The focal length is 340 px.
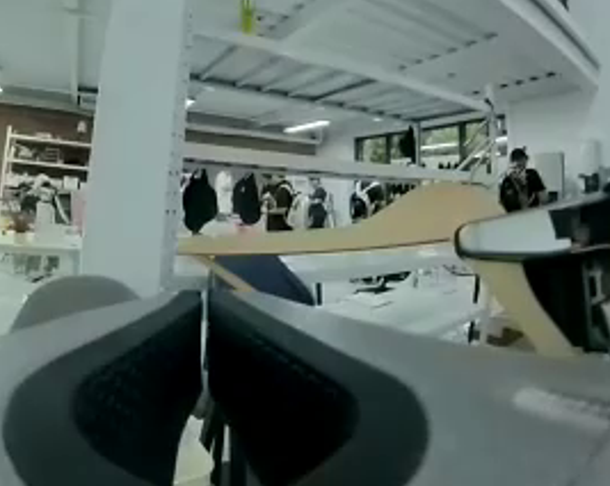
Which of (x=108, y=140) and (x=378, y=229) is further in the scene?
(x=108, y=140)

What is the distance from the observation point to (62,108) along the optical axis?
3929mm

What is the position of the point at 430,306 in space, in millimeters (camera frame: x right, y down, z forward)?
(824, 438, 2419)

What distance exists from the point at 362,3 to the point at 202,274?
2.609 metres

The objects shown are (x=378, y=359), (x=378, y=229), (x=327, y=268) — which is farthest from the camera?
(x=327, y=268)

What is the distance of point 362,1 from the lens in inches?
95.91

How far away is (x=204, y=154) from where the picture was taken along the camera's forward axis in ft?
3.334

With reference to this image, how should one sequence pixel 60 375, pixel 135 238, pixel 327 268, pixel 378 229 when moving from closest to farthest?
pixel 60 375 < pixel 378 229 < pixel 135 238 < pixel 327 268

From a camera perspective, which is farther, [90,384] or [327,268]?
[327,268]

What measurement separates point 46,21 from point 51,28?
17.9cm

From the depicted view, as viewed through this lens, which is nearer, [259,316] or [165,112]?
[259,316]

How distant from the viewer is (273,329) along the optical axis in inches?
3.46

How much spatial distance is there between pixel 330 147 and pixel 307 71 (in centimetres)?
315.1

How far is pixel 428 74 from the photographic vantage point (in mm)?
4029

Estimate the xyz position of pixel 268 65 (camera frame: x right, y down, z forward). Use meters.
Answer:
(-0.134, -0.770, 1.371)

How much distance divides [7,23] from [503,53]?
18.158 ft

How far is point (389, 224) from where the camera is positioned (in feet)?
0.916

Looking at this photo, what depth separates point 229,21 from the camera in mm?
2678

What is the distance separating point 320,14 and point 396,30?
1024mm

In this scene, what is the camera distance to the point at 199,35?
3.064 feet

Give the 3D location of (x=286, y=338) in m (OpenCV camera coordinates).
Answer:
(-0.004, 0.022, 0.083)

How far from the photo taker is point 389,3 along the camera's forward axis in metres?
2.491

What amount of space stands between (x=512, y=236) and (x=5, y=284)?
425.1 centimetres
